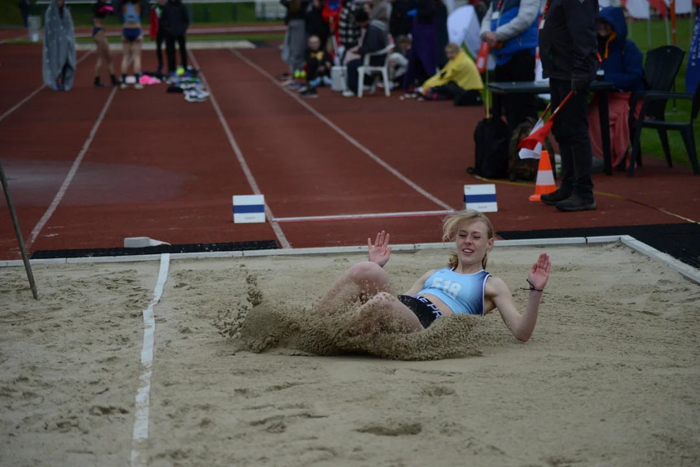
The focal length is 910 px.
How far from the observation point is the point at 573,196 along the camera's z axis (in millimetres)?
8312

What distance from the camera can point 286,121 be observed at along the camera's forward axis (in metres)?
15.8

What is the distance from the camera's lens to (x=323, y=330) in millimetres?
4449

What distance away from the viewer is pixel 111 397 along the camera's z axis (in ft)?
12.8

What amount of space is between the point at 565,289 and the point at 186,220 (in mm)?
3931

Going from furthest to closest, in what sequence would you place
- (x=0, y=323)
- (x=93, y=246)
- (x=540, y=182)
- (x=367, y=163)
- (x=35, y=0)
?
(x=35, y=0) → (x=367, y=163) → (x=540, y=182) → (x=93, y=246) → (x=0, y=323)

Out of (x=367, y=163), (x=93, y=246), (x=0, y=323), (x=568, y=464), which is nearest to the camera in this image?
(x=568, y=464)

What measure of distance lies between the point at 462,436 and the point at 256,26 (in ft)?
142

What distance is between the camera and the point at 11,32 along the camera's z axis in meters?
42.9

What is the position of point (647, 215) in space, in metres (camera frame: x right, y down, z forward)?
(2.67, -0.17, 8.12)

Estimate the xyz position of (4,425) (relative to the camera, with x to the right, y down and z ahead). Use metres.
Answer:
(-1.39, 0.77, 3.65)

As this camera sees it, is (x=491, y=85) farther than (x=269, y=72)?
No

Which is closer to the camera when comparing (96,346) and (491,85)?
(96,346)

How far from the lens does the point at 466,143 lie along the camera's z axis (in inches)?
516

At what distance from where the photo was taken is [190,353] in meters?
4.50

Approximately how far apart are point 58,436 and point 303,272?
2.90 m

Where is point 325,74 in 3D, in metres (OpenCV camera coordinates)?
(-0.58, -3.68, 21.05)

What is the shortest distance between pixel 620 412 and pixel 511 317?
1.05 meters

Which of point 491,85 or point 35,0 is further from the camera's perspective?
point 35,0

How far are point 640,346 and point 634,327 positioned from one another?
1.17 ft

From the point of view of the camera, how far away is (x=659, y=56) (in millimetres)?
10734

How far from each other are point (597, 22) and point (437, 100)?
33.5 feet

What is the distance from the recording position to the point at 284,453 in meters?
3.29
